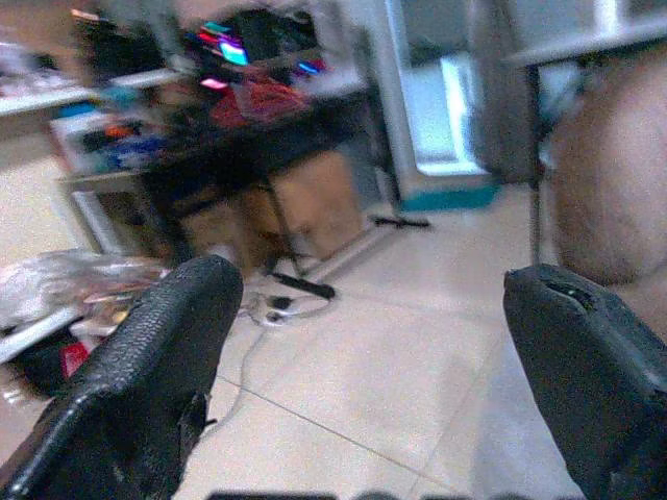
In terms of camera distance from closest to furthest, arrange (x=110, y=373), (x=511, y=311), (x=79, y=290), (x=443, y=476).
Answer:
1. (x=110, y=373)
2. (x=511, y=311)
3. (x=443, y=476)
4. (x=79, y=290)

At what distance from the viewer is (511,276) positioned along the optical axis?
0.107 meters

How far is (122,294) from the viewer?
54.07 inches

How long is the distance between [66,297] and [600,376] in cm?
165.6

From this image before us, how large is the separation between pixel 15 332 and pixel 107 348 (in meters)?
1.829

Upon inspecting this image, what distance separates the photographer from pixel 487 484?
682 millimetres

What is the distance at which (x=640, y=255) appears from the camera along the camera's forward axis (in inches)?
28.19

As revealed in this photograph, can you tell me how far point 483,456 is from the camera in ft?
2.273

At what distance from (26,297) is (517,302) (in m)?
1.853

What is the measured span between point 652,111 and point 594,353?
0.878m

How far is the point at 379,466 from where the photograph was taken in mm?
970

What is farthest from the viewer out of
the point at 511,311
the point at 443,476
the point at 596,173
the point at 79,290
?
the point at 79,290

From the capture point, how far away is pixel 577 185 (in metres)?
0.701

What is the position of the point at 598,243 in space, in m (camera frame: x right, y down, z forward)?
(0.425, -0.010, 0.698)

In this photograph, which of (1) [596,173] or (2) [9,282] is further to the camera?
(2) [9,282]

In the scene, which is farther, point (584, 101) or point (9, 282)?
point (9, 282)

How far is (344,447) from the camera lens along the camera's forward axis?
40.88 inches

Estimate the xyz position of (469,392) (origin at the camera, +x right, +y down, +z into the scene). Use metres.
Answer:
(0.331, 0.369, 1.090)

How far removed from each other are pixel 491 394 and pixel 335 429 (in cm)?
53.0

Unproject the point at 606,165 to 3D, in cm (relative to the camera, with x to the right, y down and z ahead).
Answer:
(43.6, -13.9, 69.6)

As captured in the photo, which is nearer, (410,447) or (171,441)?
(171,441)

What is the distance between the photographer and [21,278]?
151.8cm

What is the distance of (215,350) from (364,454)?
3.402ft
